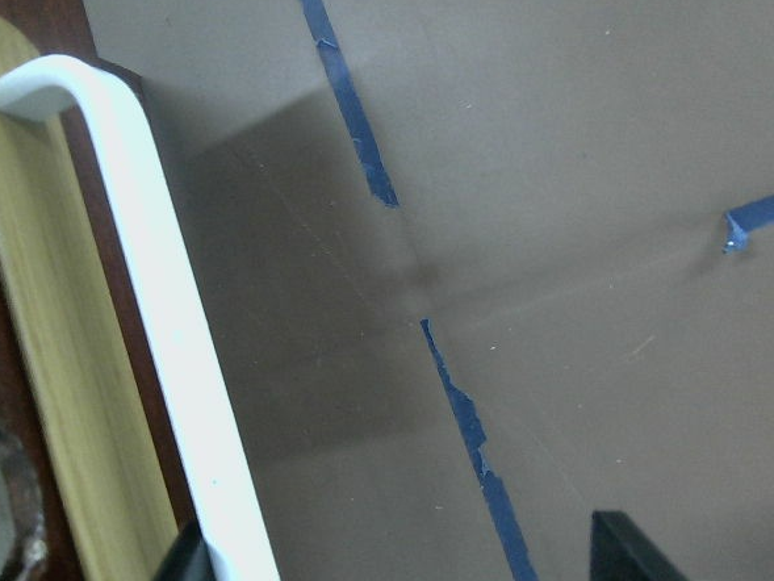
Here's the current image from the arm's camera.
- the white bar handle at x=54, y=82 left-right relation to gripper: left
